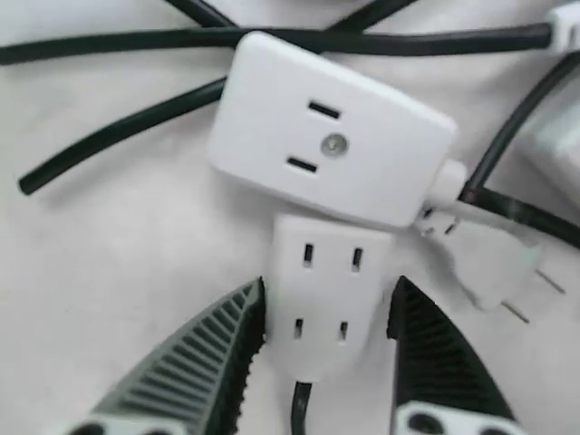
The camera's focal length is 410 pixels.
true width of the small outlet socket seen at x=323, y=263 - 29 millimeters
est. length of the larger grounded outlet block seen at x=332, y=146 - 57 millimeters
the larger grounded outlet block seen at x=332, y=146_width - 29 millimeters
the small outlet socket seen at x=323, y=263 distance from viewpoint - 102 millimeters
